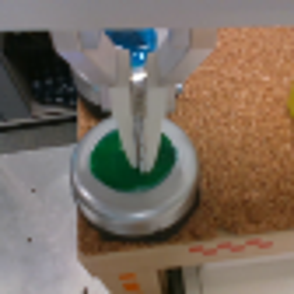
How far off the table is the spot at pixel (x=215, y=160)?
About 0 inches
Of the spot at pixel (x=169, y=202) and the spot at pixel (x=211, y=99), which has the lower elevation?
The spot at pixel (x=211, y=99)
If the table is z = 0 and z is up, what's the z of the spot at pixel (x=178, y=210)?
About 1 inch
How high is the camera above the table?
About 8 inches
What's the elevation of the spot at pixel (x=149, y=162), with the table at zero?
About 2 inches
